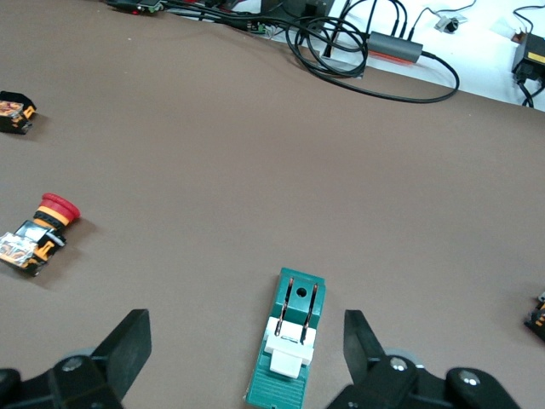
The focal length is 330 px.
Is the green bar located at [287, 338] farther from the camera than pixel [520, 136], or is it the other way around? Probably pixel [520, 136].
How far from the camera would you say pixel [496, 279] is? That's 357 millimeters.
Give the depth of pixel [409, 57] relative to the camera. The depth is 572 millimeters.
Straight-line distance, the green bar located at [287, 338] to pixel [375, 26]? I get 615 millimeters.
